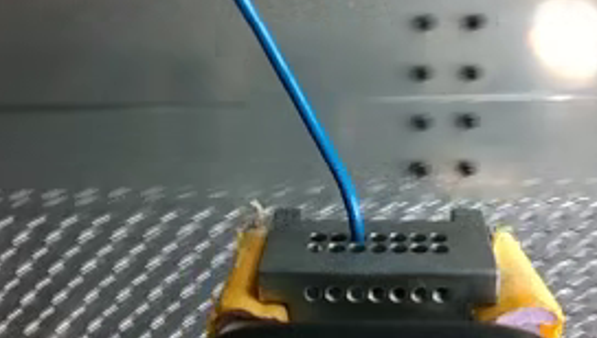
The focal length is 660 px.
Query: Judging from the image, how far is the point at <325, 108> from the point at <584, 42>? (Unit: inches) Round it.
Result: The distance is about 6 inches.
Query: Distance, the point at <218, 62> to the point at <595, 7>? (Unit: inches) Round it.
Result: The distance is about 9 inches.
Query: Along the viewing direction, how far away is the point at <325, 108>? (Unit: inches) Round it.
Result: It's roughly 16 inches from the lens.
Query: How far away from the viewer does the point at <426, 55> sit? (Unit: inches) Round it.
Result: Approximately 16 inches.
Query: Along the viewing direction, how far away is the point at <117, 38>? (Unit: inches) Round it.
Result: It's 16 inches away.
Query: What depth does the camera see the point at <584, 42> at? (Unit: inches) Round it.
Result: Somewhere near 15 inches.
Query: I need to know if the point at <595, 7> is closer than 20 inches to the camera. Return a boolean.
Result: true
Query: how far is it the point at <104, 40> to the point at <426, 55>
(Unit: inches) Round it.
Result: 8 inches
